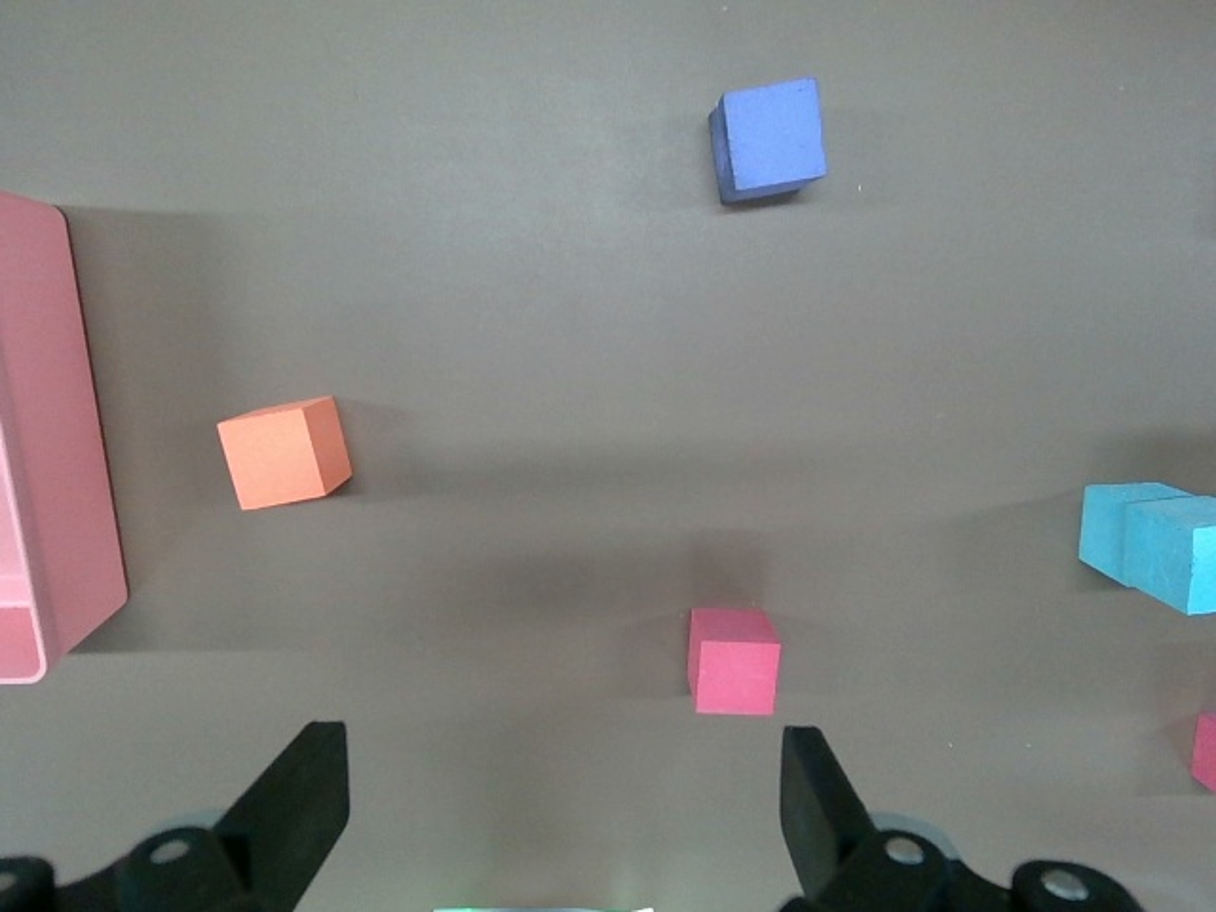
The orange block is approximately eight centimetres in width.
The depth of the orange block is forty-nine centimetres.
